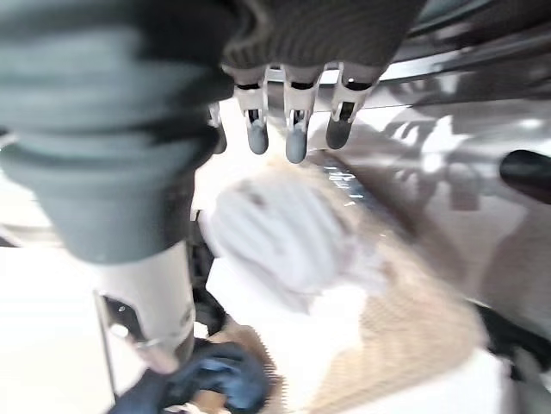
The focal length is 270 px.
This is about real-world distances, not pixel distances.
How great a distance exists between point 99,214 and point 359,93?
5.06 inches

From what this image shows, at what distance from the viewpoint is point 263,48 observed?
0.073 metres

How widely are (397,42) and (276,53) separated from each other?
0.037m

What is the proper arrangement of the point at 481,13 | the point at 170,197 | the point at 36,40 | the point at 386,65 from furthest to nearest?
the point at 481,13
the point at 386,65
the point at 170,197
the point at 36,40

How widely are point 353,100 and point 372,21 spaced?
79mm

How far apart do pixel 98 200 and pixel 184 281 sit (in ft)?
0.138

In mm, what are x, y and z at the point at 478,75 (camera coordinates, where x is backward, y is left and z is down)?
(-307, -244, -164)

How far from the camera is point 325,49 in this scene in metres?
0.077

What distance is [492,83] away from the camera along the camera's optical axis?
30.8 centimetres

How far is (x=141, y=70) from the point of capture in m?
0.046

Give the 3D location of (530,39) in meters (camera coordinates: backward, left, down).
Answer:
(-0.232, -0.236, -0.159)

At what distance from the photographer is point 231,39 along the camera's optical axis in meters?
0.062

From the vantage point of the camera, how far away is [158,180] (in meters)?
0.062

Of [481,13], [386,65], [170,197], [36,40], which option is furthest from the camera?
[481,13]

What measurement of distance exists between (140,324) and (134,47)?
0.254 feet

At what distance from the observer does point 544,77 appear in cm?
26.5

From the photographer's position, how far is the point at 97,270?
75 millimetres

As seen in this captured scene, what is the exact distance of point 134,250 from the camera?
0.239ft

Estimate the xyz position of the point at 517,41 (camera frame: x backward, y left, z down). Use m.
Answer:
(-0.242, -0.233, -0.162)

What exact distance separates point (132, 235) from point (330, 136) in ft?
0.496

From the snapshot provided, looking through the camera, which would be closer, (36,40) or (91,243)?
(36,40)

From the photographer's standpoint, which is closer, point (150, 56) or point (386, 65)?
point (150, 56)

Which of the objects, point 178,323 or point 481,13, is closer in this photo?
point 178,323
